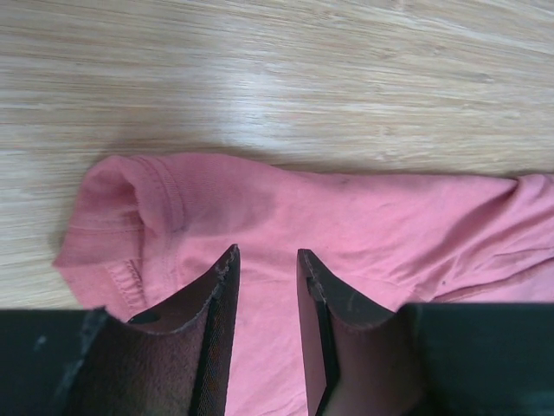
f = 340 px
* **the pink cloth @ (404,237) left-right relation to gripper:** right
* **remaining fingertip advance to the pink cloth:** 59mm
